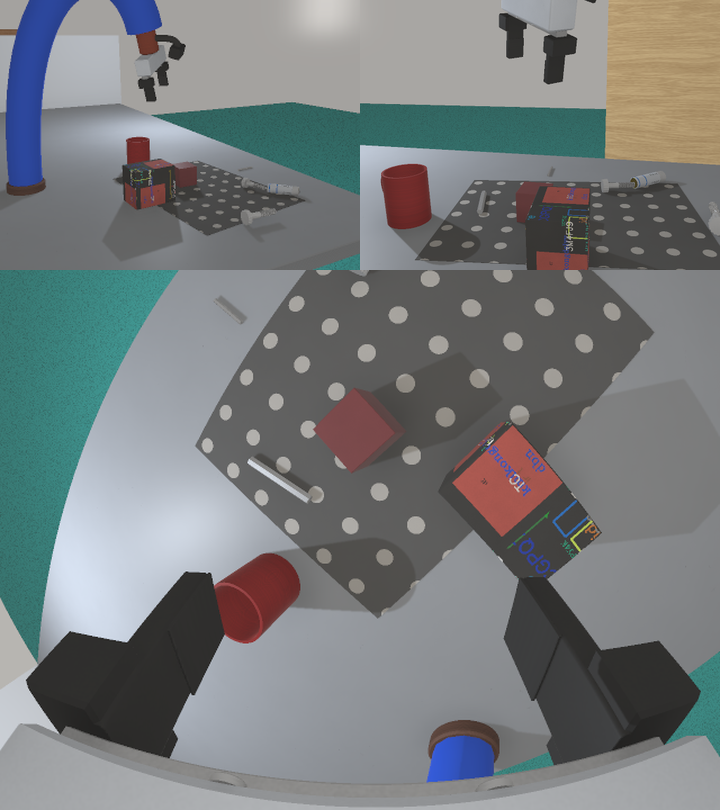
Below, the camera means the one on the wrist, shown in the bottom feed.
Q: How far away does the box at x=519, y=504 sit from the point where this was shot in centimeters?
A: 21.5 cm
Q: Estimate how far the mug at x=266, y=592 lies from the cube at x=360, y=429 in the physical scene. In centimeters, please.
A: 17.1 cm
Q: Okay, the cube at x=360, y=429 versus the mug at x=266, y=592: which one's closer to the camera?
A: The cube
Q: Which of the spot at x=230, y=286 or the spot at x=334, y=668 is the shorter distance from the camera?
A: The spot at x=230, y=286
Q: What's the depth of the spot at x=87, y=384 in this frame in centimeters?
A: 123.0 cm
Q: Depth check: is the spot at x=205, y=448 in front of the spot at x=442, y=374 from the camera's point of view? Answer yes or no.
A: No
